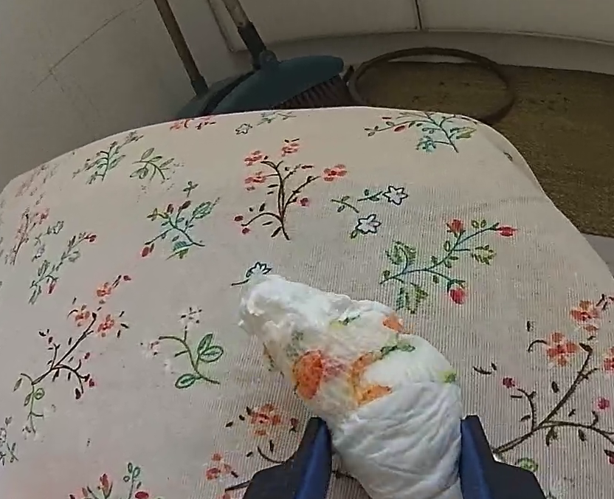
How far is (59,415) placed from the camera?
167 mm

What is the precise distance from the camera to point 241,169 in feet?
0.700

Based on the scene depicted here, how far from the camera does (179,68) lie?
75.7 cm

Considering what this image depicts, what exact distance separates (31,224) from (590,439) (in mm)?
331

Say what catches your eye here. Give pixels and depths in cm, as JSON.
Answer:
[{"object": "broom", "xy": [271, 77], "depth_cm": 61.0}, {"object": "crumpled white tissue wad", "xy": [374, 387], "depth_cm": 10.3}, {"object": "tablecloth", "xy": [123, 277], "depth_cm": 19.9}]

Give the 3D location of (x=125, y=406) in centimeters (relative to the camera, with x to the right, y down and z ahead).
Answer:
(-7.2, 5.6, 15.7)

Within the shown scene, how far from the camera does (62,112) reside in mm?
587

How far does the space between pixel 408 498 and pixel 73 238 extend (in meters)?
0.221

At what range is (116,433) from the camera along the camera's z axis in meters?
0.151

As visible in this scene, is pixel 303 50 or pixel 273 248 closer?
pixel 273 248

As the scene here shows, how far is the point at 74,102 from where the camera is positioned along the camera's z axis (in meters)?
0.600

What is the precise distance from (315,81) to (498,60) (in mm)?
312

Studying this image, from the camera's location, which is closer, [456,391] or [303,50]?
[456,391]

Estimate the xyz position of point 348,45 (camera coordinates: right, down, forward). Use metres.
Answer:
(0.060, -0.373, 0.768)

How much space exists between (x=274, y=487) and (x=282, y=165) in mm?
149

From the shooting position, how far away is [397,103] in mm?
681

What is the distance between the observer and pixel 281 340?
116 mm

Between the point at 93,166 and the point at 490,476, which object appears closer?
the point at 490,476
